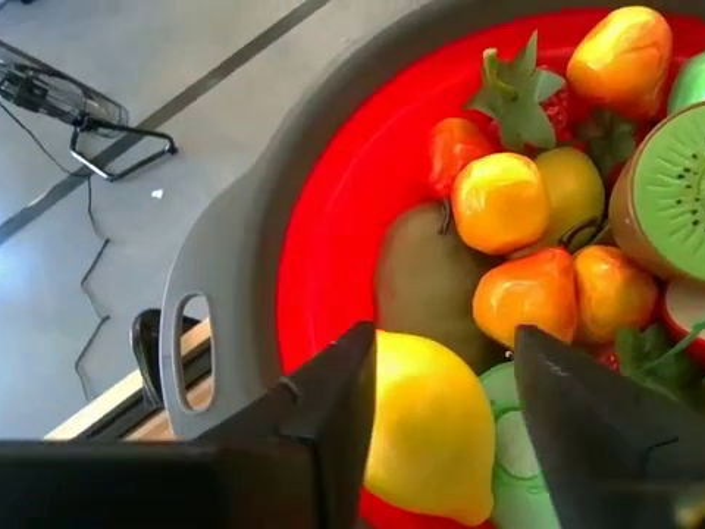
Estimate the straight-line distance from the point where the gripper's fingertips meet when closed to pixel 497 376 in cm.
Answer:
3.5

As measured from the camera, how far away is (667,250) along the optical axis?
10.5 cm

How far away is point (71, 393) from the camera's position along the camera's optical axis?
59.29 inches

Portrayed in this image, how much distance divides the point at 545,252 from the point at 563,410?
0.07 m

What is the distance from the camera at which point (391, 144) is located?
171 mm

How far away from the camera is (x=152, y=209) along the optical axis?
1633 mm

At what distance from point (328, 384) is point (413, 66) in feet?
0.42

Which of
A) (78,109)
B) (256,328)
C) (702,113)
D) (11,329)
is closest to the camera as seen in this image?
(702,113)

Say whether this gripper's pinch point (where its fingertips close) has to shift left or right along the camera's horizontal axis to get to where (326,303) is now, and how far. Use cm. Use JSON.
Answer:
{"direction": "left", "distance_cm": 2.9}

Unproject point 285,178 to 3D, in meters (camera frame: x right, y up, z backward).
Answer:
(-0.021, 0.028, -0.157)

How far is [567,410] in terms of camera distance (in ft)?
0.24

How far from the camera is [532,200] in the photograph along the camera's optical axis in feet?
0.44

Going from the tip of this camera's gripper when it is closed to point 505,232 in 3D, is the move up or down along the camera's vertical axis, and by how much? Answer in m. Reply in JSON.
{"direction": "up", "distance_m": 0.029}

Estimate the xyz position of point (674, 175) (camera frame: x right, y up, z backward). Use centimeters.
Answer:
(7.7, 2.1, -10.7)

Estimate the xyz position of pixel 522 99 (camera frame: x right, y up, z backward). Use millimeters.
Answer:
(56, 54, -151)

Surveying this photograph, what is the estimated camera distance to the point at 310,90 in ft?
0.53

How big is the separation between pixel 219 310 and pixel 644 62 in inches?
5.76

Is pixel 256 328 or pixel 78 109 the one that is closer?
pixel 256 328

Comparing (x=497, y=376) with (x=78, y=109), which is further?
(x=78, y=109)

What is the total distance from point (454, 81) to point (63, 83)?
66.79 inches

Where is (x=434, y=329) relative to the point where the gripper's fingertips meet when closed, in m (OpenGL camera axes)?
(0.005, -0.001, -0.040)

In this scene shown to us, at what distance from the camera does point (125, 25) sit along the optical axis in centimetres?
199.7

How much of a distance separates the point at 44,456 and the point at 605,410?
64 millimetres

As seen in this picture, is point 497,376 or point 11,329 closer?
point 497,376

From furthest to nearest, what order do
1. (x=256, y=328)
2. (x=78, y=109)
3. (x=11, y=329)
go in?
(x=11, y=329) > (x=78, y=109) > (x=256, y=328)

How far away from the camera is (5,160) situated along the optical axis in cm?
193.3

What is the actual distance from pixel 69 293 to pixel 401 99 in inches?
68.47
